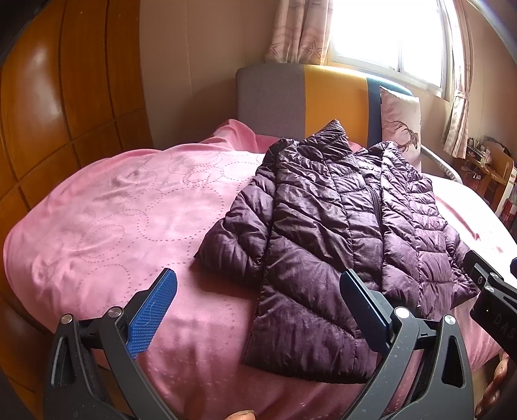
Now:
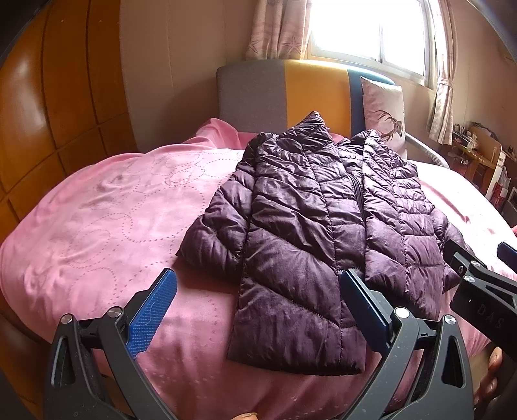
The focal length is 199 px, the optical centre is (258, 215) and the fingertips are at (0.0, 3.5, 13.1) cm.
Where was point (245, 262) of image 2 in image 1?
[266, 269]
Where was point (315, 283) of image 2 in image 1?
[334, 294]
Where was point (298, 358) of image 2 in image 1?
[314, 366]
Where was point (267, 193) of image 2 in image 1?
[289, 201]
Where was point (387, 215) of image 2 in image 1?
[404, 231]
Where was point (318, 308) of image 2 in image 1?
[336, 318]
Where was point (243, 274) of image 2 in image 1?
[264, 281]
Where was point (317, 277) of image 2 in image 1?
[336, 288]
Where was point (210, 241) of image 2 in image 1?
[230, 246]
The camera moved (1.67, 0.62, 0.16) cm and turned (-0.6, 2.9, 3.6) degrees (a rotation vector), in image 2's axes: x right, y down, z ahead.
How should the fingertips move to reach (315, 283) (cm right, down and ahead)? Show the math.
Same point in image 1: (334, 294)
Lens distortion: too large to triangulate
Estimated depth ≈ 18.2 cm
Right of the camera ≈ 5.6 cm
Down from the camera ≈ 6.7 cm
From the fingertips = (right, down, depth) - fingertips = (5.6, 6.7, 18.2) - (0.0, 3.5, 13.1) = (5.6, 3.2, 5.1) cm
Is that point where the fingertips would close? no
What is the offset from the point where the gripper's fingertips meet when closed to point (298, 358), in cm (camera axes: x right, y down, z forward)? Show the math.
Same point in image 1: (314, 366)
Lens distortion: too large to triangulate
Estimated depth ≈ 13.9 cm
Right of the camera ≈ 3.6 cm
Down from the camera ≈ 12.6 cm
From the fingertips = (right, down, depth) - fingertips = (3.6, 12.6, 13.9) - (0.0, 3.5, 13.1) = (3.6, 9.1, 0.8) cm
Is that point where the fingertips would close? no
